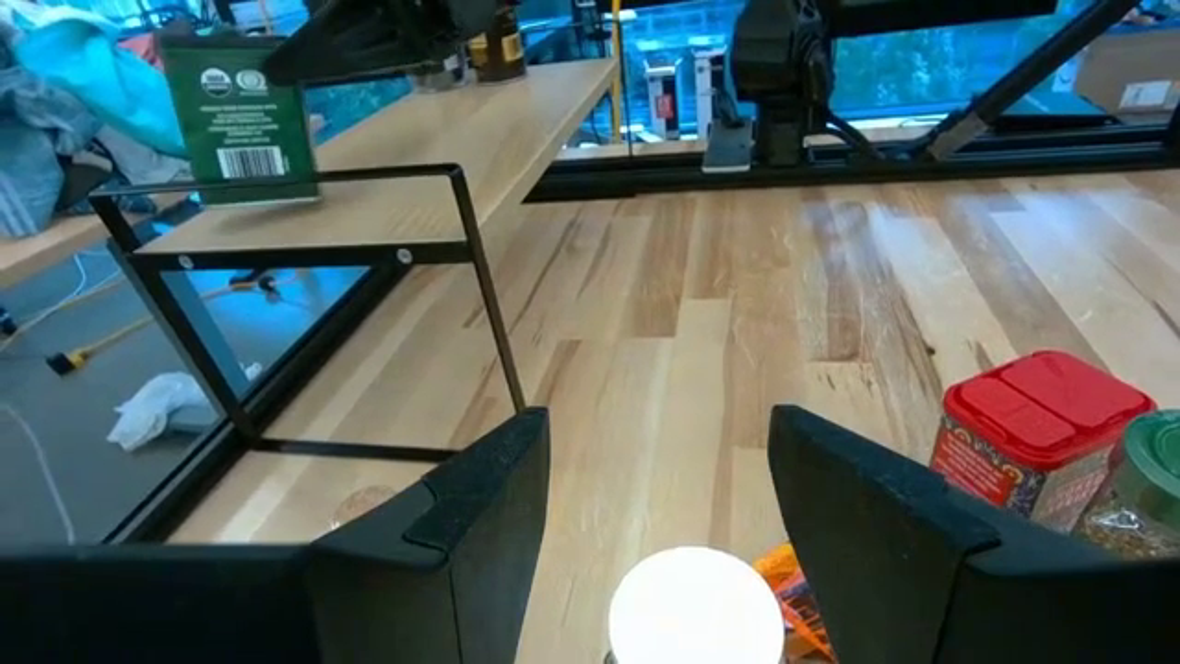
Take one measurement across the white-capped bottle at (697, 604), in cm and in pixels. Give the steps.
Physical size ~ 4.3 cm
Endpoints: (611, 604), (778, 604)
Size in the image = 778 - 611 = 167 px
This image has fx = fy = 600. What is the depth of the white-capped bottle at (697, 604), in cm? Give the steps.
Depth = focal length * physical size / size in the image = 600 * 4.3 / 167 = 15.4 cm
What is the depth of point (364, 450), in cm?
38.3
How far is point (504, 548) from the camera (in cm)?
7.6
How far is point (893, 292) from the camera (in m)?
0.451
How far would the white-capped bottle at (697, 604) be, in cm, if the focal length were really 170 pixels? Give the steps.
Depth = focal length * physical size / size in the image = 170 * 4.3 / 167 = 4.4 cm
